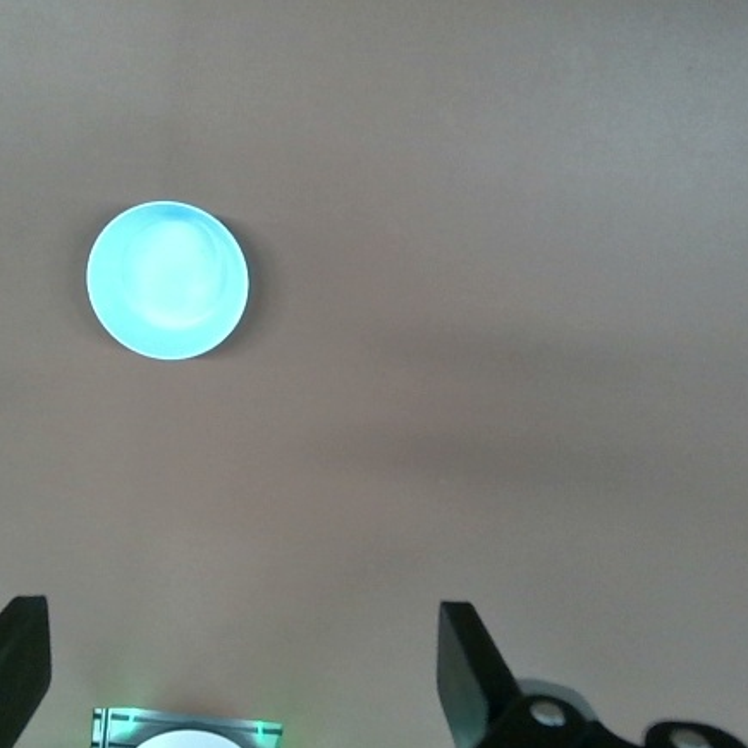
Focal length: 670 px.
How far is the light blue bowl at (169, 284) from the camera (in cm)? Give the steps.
Physical size: about 12.0 cm
Edges: (86, 280), (248, 280)
Size in the image = 248 - 86 = 162 px
Distance = focal length * physical size / size in the image = 670 * 12.0 / 162 = 49.6 cm
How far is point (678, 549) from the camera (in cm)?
64.3
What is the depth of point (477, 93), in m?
0.51
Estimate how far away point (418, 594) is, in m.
0.65
